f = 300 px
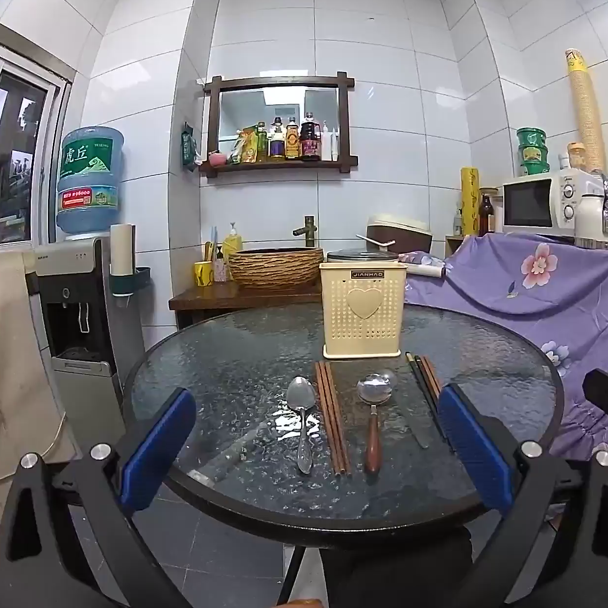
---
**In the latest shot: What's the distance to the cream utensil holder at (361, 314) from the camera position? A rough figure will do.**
Its depth is about 489 millimeters.

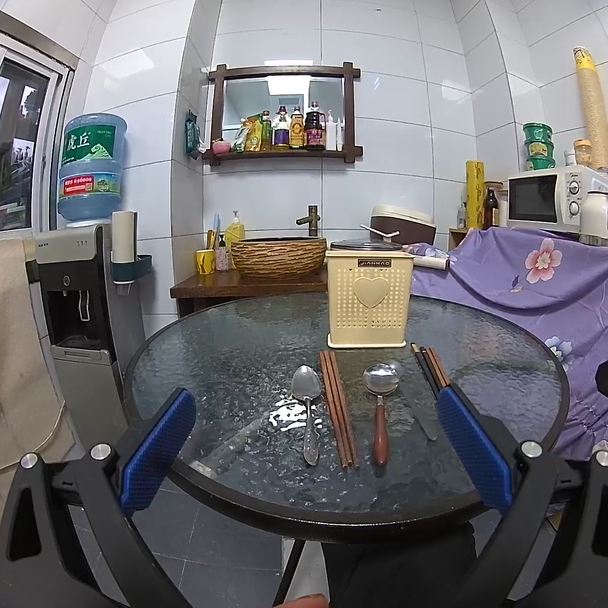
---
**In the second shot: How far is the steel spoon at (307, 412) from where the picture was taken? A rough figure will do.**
The depth is 322 millimeters.

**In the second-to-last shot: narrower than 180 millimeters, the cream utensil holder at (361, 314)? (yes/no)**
yes

